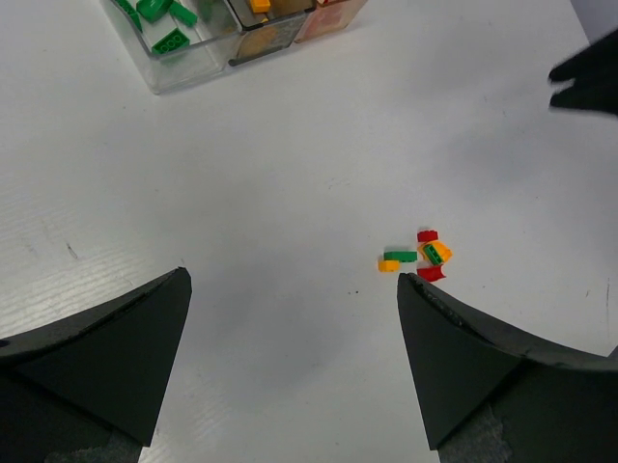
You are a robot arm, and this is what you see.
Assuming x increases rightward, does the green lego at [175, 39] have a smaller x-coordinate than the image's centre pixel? yes
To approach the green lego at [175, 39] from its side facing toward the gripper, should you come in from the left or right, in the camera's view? right
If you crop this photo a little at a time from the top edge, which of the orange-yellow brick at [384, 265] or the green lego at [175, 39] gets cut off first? the green lego
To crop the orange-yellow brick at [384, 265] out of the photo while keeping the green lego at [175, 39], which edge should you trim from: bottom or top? bottom
